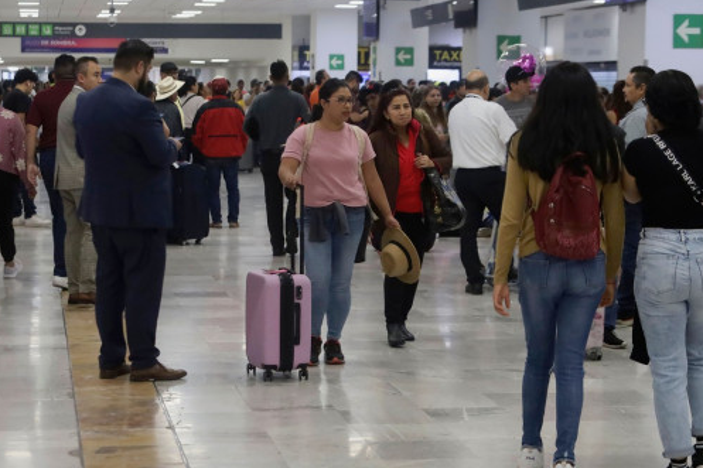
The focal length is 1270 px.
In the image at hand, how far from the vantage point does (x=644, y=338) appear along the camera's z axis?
16.0 ft

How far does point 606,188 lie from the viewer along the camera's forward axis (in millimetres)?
4687

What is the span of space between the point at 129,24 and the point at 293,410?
37898 mm

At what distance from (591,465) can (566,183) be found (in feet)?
4.18

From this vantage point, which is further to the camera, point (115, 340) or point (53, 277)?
point (53, 277)

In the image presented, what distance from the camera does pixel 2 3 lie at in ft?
116

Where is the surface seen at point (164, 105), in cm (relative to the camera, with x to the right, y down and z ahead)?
(-191, -132, 1296)

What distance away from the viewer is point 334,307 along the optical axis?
7.03m

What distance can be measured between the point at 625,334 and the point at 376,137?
221cm

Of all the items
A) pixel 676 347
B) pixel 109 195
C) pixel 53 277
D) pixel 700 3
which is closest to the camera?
pixel 676 347

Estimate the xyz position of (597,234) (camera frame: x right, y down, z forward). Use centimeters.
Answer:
(89, 0, 459)

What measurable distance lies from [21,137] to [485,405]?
16.0 ft

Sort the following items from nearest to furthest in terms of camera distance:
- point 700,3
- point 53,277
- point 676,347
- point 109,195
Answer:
1. point 676,347
2. point 109,195
3. point 53,277
4. point 700,3

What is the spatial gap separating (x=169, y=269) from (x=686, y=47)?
849cm

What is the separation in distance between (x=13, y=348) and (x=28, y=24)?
113 feet

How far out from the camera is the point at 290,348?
6.56 meters

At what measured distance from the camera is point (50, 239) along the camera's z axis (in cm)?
1340

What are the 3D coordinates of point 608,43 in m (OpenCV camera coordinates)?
(5.21, -3.86, 25.70)

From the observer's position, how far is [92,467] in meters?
4.99

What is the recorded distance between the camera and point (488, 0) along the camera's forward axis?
22.8 m

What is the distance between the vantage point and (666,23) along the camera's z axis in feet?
54.3

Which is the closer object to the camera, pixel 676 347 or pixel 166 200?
pixel 676 347

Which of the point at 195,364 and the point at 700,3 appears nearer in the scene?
the point at 195,364
